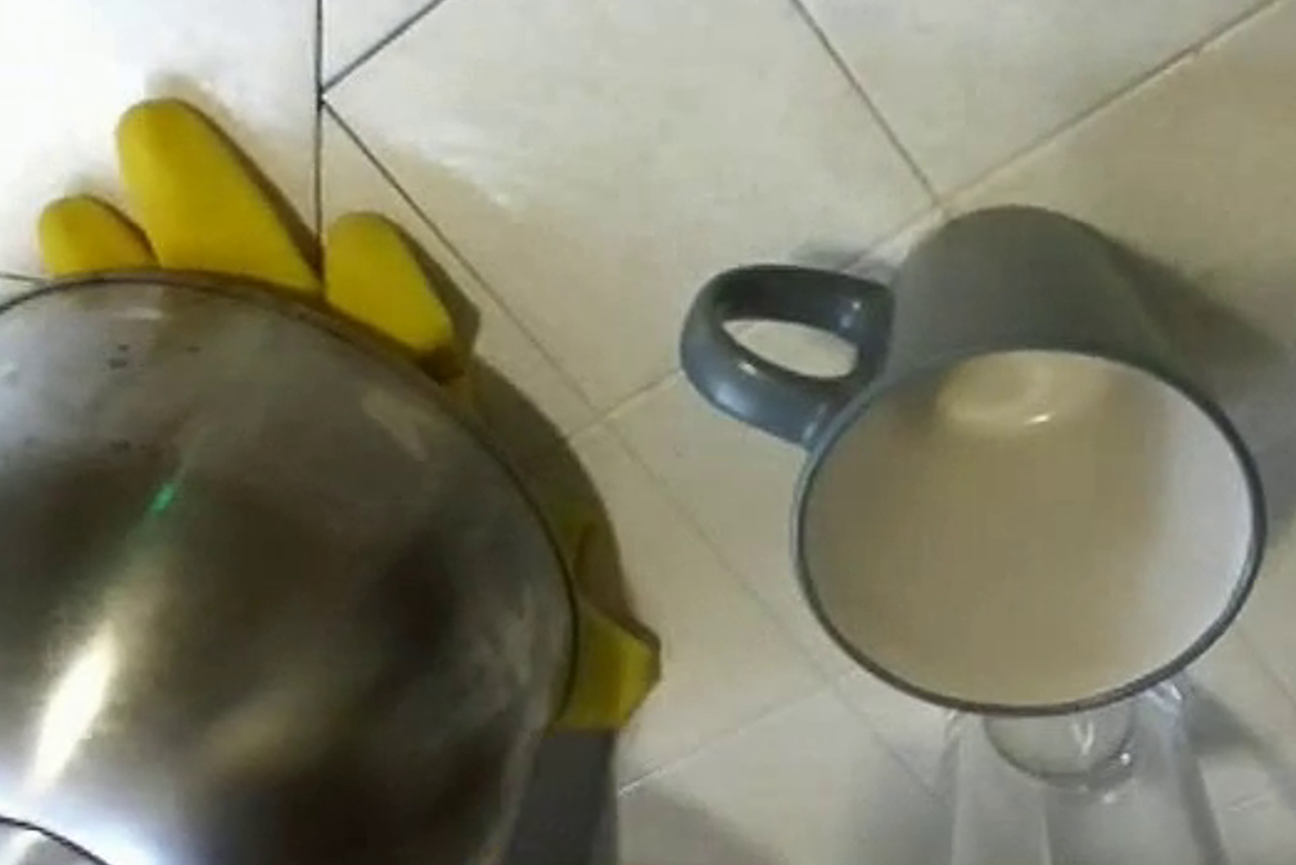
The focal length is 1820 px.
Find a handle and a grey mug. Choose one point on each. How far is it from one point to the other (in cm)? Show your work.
Handle: pixel (766, 397), depth ≈ 42.9 cm
Grey mug: pixel (1029, 504), depth ≈ 44.0 cm
Difference across the image ≈ 6.8 cm
Depth difference = 44.0 - 42.9 = 1.1 cm
Total distance = sqrt(difference across the image^2 + depth difference^2) = sqrt(6.8^2 + 1.1^2) = 6.9 cm
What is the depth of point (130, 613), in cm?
40.0
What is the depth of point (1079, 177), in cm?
43.4
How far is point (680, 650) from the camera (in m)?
0.535
